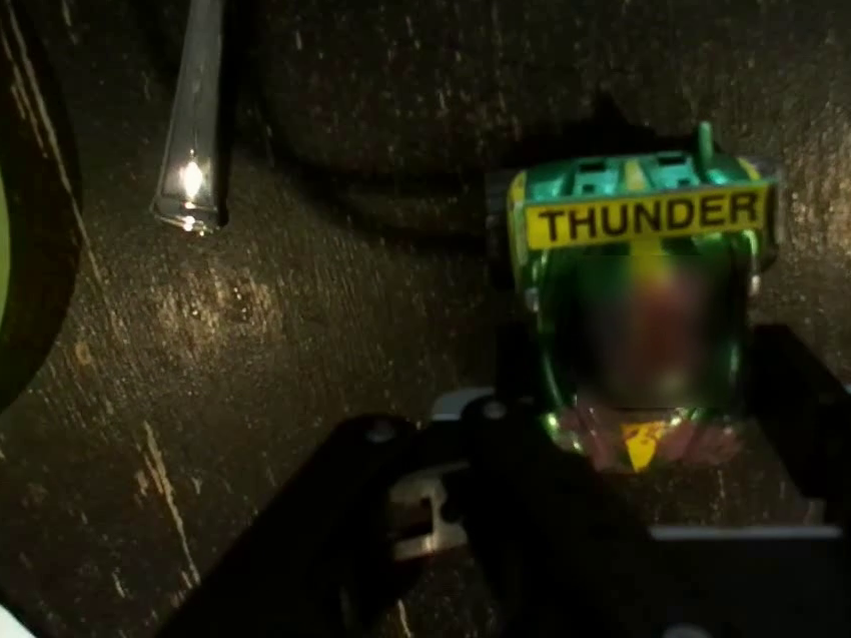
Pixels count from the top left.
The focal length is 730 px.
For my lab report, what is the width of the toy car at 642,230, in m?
0.047 m
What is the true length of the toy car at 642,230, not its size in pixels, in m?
0.070 m
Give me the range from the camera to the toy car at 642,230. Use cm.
14.4 cm
